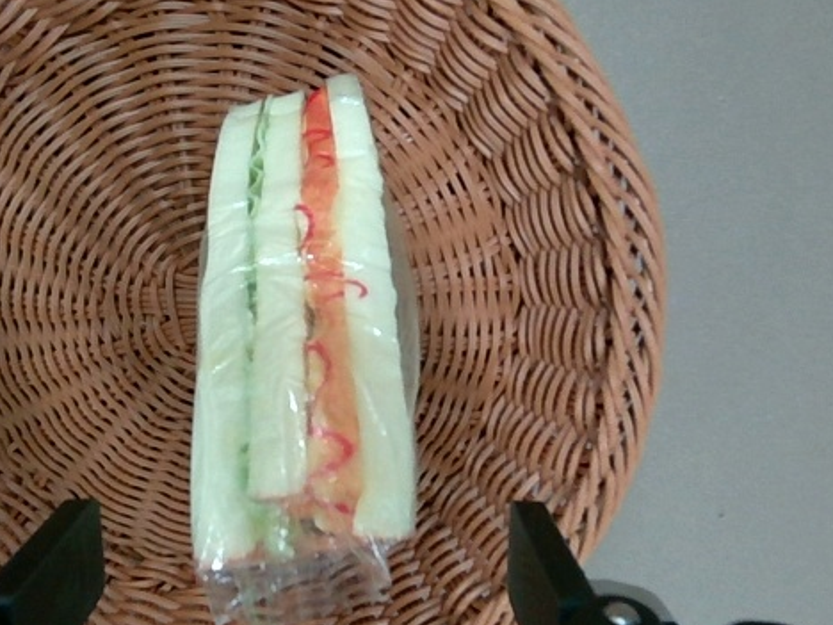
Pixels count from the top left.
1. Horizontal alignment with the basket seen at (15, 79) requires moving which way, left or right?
left
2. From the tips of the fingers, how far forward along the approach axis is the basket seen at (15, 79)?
10.4 cm
